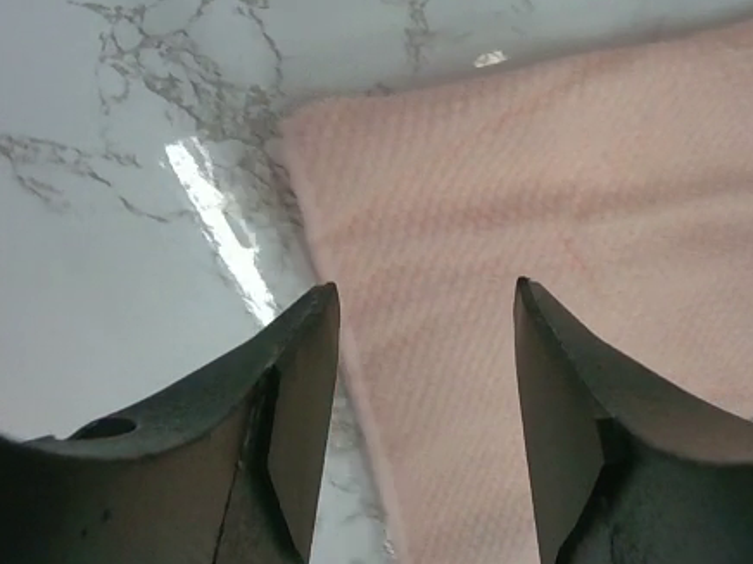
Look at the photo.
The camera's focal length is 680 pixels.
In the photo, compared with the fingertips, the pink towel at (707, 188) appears higher.
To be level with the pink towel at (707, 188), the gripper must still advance 10.1 centimeters.
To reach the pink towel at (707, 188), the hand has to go right.
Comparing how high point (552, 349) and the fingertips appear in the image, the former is lower.
